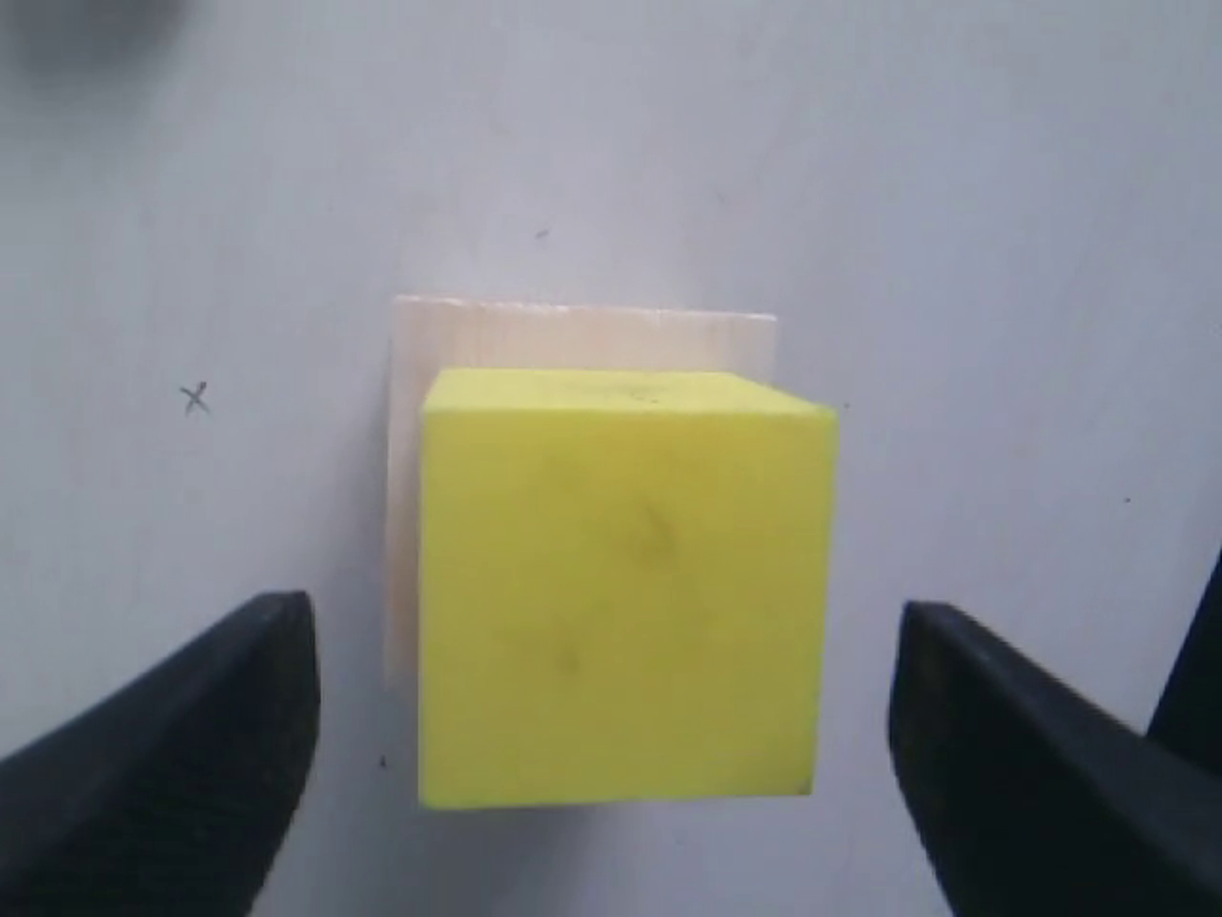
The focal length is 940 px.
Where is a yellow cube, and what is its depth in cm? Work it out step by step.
Position in the image: (625, 526)
Edge pixels: (421, 587), (824, 594)
Span in the image = √((824 - 421)² + (594 - 587)²) = 403 px
True span ≈ 5.9 cm
Distance = focal length × true span / span in the image = 940 × 5.9 / 403 = 13.8 cm
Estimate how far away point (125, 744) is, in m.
0.080
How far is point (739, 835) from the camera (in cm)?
29.8
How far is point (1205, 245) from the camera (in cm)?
29.5
